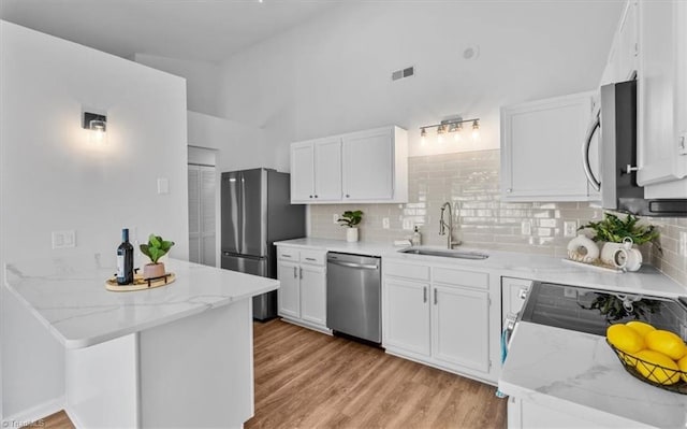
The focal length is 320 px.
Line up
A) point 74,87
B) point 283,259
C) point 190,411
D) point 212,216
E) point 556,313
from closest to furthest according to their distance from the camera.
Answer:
point 556,313
point 190,411
point 74,87
point 283,259
point 212,216

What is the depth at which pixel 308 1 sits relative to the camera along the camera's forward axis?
154 inches

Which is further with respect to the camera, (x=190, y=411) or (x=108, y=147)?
(x=108, y=147)

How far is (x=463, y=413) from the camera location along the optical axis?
213 cm

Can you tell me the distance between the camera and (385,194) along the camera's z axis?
3330mm

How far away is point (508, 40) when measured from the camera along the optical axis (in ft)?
9.61

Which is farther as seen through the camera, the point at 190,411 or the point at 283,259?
the point at 283,259

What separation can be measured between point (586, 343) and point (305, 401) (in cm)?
187

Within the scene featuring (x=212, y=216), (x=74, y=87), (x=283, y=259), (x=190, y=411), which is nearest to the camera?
(x=190, y=411)

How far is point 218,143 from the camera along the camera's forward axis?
4289 mm

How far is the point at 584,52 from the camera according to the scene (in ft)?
8.57

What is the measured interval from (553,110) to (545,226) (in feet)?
3.15

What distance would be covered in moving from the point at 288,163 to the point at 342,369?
115 inches

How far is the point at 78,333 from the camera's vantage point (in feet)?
3.66

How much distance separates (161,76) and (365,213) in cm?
245

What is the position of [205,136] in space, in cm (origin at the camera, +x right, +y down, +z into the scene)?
(-179, -102, 414)

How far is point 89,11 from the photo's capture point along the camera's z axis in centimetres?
343

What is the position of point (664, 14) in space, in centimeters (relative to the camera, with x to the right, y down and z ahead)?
(74, -46, 74)

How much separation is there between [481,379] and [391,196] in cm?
177

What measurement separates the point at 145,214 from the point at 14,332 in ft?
3.59

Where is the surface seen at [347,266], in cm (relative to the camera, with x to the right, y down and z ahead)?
(4, 51, 318)

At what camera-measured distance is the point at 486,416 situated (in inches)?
82.3

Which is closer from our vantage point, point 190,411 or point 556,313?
point 556,313
